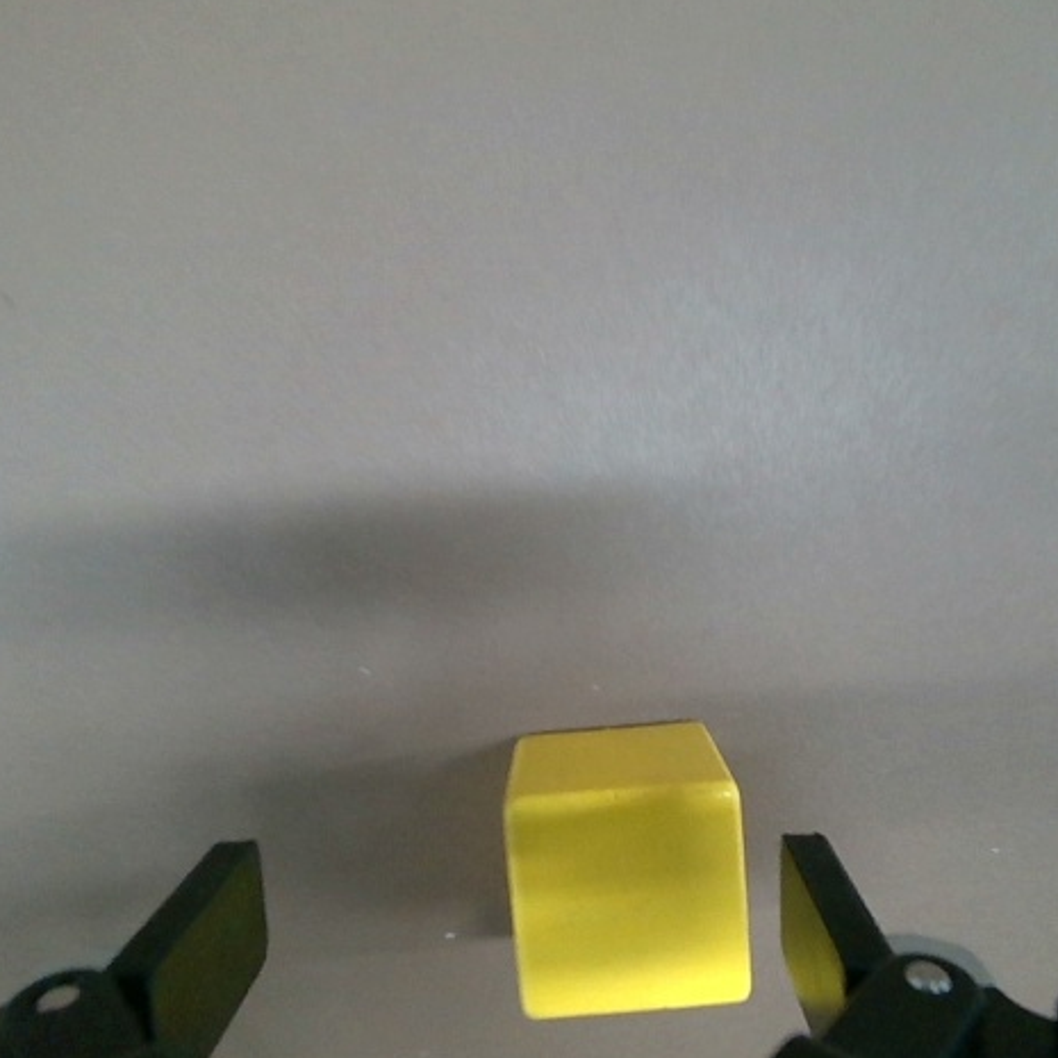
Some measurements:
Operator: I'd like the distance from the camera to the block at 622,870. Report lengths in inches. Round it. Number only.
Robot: 7
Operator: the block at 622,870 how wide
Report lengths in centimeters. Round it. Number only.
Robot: 5
